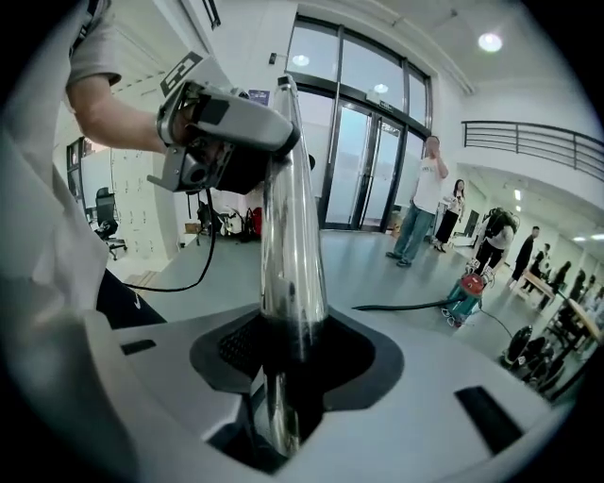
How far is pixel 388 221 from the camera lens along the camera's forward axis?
311.6cm

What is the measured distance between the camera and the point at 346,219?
3002 millimetres

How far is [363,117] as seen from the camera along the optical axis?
2138 mm

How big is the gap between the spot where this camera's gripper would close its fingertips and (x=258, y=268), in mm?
1520

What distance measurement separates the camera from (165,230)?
1.772 metres

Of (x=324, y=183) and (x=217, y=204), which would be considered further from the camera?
(x=324, y=183)

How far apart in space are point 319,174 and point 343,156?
1.917 feet

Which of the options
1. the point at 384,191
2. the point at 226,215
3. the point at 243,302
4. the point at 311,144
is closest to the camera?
the point at 243,302

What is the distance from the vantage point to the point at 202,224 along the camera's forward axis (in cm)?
178.1

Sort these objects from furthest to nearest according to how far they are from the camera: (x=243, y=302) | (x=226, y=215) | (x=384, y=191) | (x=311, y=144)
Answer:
(x=384, y=191) → (x=311, y=144) → (x=226, y=215) → (x=243, y=302)

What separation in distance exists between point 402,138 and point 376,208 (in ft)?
5.767

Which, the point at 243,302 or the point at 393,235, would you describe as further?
the point at 393,235

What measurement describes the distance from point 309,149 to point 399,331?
2.774 meters

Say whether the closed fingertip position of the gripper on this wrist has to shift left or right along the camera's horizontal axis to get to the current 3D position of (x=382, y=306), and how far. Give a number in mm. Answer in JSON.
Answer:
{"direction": "right", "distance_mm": 792}

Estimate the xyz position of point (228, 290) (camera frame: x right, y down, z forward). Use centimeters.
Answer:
(-63.1, 48.9, 117.4)

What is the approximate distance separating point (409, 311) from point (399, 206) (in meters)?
2.916

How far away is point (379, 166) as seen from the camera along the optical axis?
259.6cm

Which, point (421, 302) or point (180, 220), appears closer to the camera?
point (421, 302)

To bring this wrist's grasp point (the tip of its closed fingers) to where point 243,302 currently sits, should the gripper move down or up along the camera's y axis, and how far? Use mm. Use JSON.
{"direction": "down", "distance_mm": 496}

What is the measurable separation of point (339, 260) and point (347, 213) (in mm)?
1454

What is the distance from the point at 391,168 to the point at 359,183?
91.5cm

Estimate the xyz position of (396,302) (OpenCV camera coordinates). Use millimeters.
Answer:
(988, 665, 1189)

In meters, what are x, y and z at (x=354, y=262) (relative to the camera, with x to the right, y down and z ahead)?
(0.764, 0.362, 1.854)

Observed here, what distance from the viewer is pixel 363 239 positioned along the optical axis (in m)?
2.703

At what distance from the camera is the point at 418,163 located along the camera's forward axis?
2702 millimetres

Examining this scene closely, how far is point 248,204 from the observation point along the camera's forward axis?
201.1 cm

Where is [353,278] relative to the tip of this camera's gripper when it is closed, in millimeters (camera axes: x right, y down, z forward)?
(632, 431, 1418)
